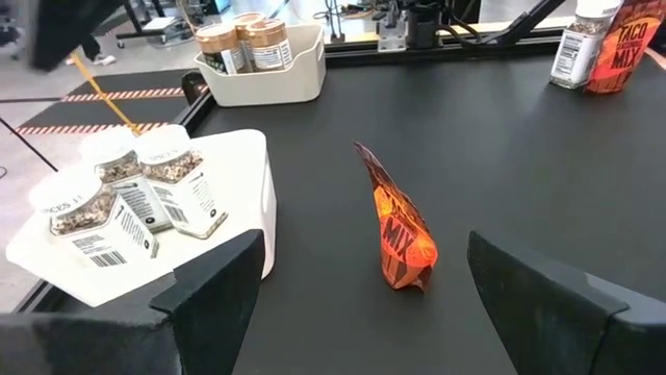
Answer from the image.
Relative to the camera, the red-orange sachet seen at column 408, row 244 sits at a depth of 9.8 inches.
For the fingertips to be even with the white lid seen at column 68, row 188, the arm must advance 5.5 inches.
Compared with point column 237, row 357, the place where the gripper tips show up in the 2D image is higher.
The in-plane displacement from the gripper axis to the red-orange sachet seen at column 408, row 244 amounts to 1.7 inches to the right and 2.6 inches down.
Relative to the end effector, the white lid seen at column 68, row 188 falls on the left.
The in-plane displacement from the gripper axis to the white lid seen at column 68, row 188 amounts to 8.4 inches to the left and 1.1 inches down.
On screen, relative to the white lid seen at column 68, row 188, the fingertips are lower.
